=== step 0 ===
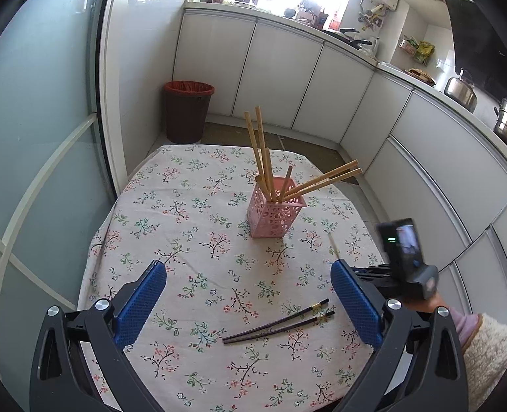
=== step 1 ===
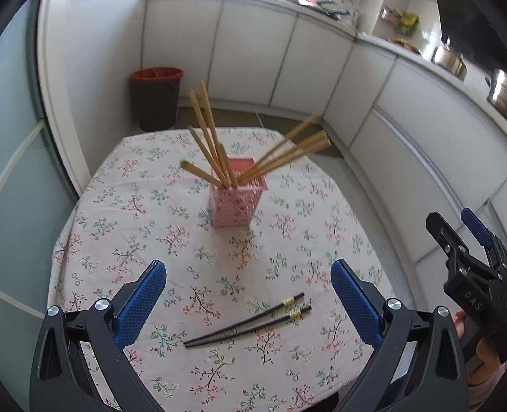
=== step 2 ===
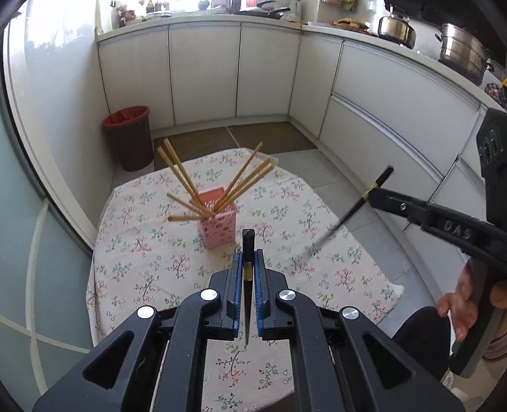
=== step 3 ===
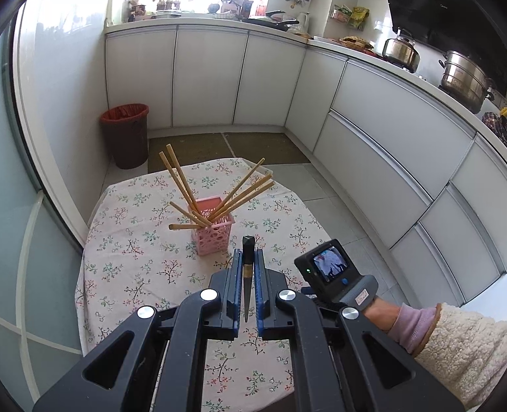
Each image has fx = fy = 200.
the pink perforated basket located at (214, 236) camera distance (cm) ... 39
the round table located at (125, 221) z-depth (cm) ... 44
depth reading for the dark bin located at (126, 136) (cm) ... 80
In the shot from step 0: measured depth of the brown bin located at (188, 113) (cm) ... 87
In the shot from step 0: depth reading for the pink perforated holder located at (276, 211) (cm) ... 34
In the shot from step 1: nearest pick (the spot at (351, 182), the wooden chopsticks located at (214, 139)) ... wooden chopsticks located at (214, 139)
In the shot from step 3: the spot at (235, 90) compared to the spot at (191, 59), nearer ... spot at (191, 59)
